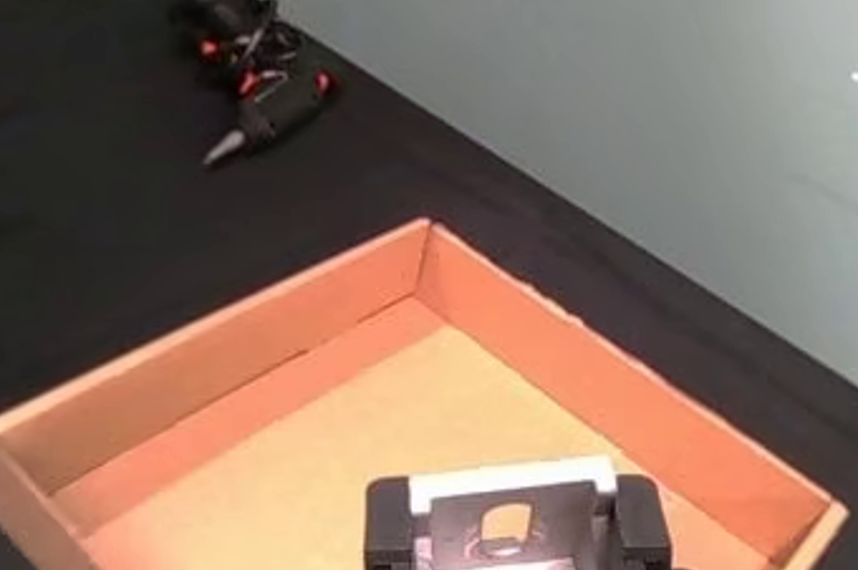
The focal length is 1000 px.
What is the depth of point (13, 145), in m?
0.485
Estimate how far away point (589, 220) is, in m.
0.536
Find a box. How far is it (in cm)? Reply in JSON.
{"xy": [182, 482], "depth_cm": 34.0}
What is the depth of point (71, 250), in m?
0.429
